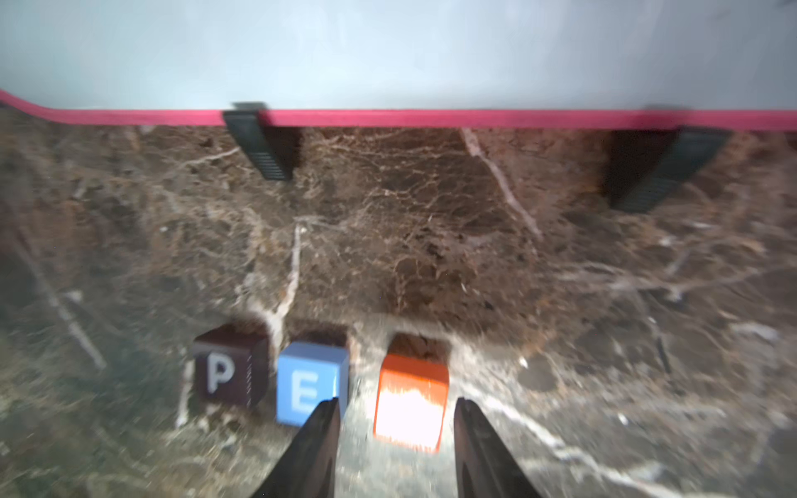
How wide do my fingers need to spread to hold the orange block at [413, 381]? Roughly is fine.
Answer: roughly 3 centimetres
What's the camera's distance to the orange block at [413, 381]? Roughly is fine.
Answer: roughly 12 centimetres
